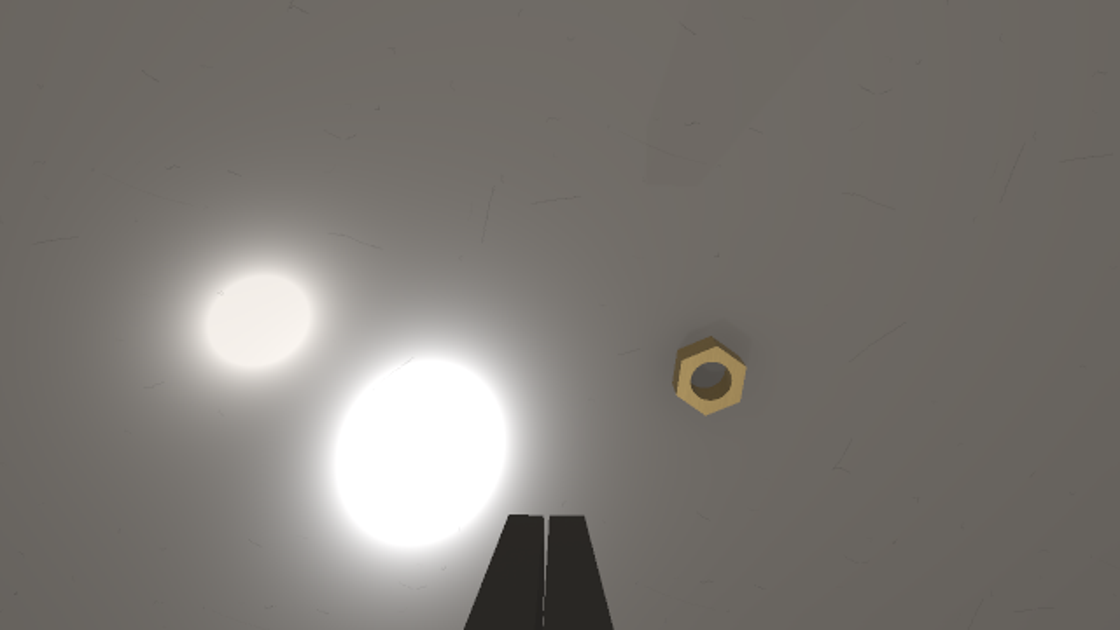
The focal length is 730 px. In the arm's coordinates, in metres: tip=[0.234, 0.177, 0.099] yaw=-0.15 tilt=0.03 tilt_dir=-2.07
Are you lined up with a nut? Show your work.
Nut: at (714, 392)
Spot straight below the gripper: (558, 360)
Offset right in the picture ≈ 0.048 m
Offset up in the picture ≈ -0.009 m
Picture right, in the arm's axes = (cos(yaw), sin(yaw)) = (cos(-0.15), sin(-0.15)) = (0.989, -0.149)
Picture up, in the arm's axes = (-sin(yaw), cos(yaw)) = (0.149, 0.989)
Move = offset right × picture right + offset up × picture up = 0.048 × (0.989, -0.149) + (-0.009) × (0.149, 0.989) = (0.046, -0.016) m
Target = tip + move = (0.234, 0.177) + (0.046, -0.016) = (0.280, 0.161) m
Distance to move = √(0.046² + (-0.016)²) = 0.049 m
Lined up (within 0.02 m)? 0.049 ≥ 0.02, so no
